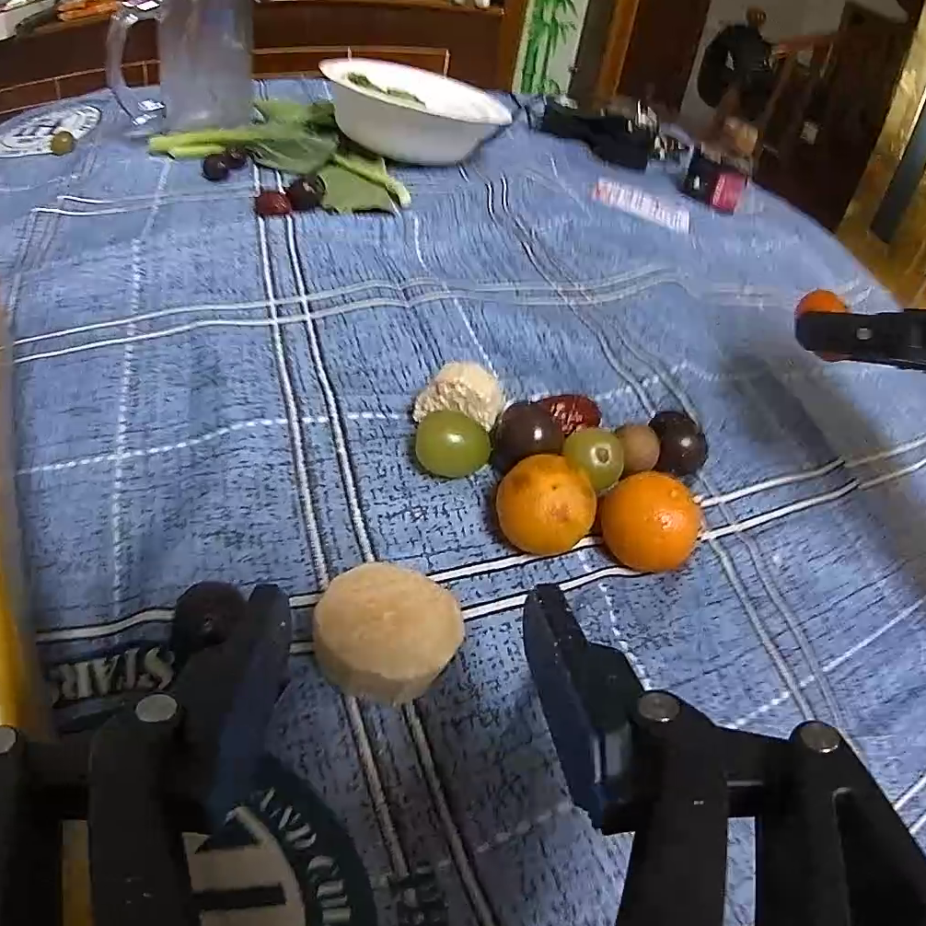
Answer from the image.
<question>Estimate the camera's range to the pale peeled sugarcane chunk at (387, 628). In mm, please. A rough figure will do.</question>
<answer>125</answer>
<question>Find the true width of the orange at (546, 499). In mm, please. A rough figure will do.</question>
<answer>32</answer>
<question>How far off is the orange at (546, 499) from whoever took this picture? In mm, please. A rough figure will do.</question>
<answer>171</answer>
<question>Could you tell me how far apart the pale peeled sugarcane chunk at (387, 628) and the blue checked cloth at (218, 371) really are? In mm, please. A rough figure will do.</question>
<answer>145</answer>
